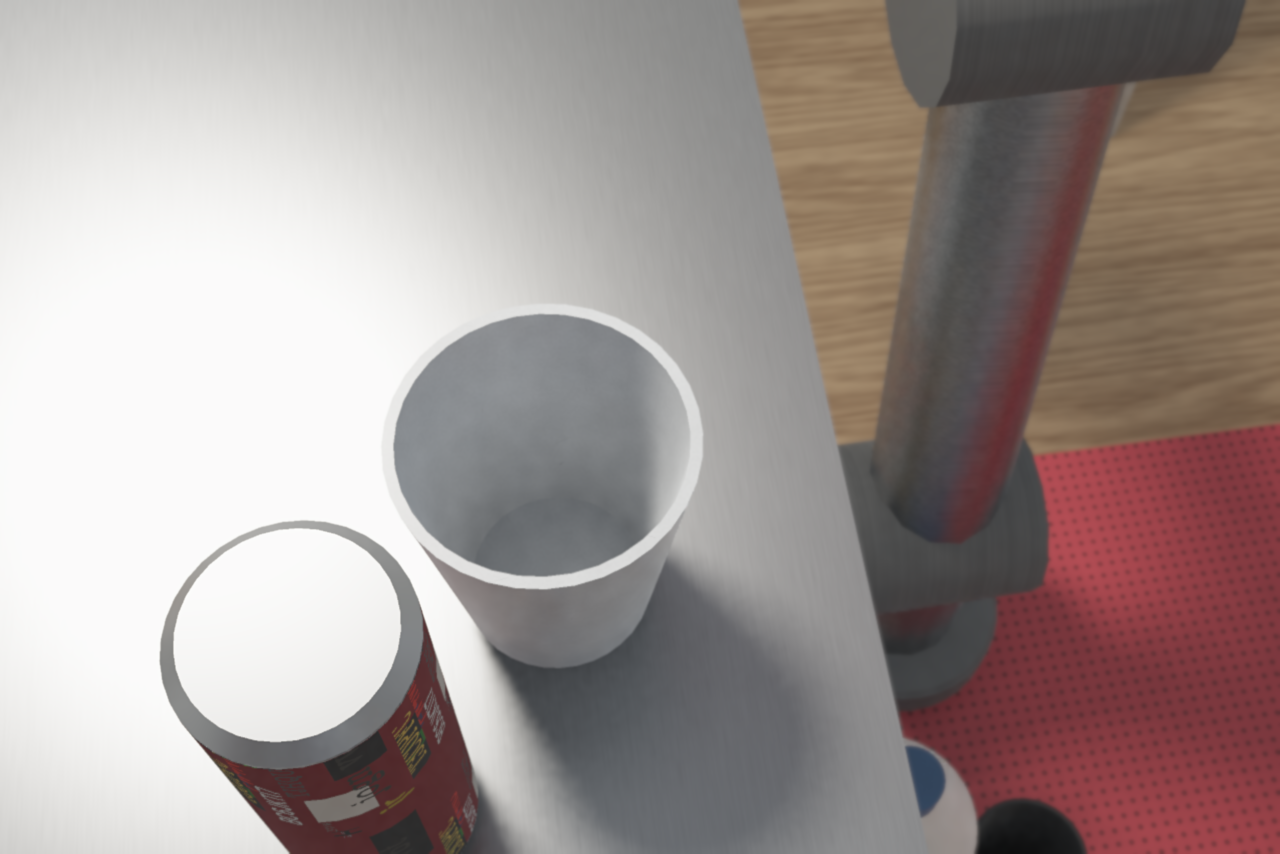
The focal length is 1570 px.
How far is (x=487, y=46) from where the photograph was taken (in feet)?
1.836

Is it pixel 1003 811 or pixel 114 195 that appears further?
pixel 1003 811

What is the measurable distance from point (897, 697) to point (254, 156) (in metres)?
0.624

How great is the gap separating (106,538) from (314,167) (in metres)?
0.147

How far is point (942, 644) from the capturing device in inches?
40.46

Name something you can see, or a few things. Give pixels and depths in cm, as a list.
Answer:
- can [320,692]: 30.6 cm

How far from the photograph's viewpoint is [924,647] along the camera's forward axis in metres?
1.020

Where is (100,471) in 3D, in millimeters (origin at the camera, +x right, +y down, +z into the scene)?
(-165, 14, 479)

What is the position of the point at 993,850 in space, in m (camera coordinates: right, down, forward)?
(0.220, 0.263, 0.974)

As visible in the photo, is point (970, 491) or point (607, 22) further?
point (970, 491)

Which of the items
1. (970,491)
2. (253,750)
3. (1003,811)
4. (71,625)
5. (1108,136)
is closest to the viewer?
(253,750)

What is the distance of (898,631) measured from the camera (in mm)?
988

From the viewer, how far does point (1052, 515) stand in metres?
1.111

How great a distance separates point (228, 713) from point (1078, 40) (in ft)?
1.378

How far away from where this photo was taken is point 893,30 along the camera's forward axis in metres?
0.654

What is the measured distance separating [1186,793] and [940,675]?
17.7 centimetres

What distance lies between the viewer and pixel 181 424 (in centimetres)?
48.7

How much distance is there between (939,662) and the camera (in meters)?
1.022
